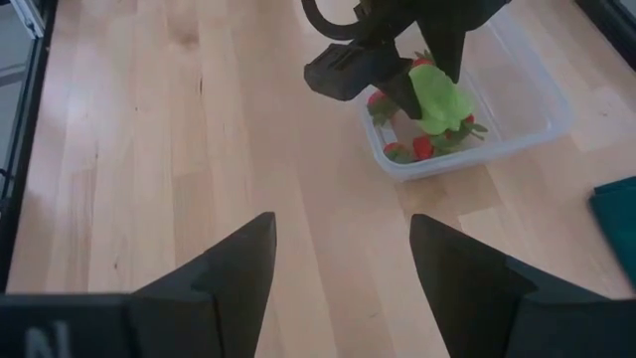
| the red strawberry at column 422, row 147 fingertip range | 24 centimeters. |
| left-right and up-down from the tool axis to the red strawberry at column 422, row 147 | Right by 9 centimeters, down by 3 centimeters. |
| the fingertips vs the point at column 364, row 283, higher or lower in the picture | Higher. |
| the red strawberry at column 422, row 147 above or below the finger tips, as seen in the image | Above. |
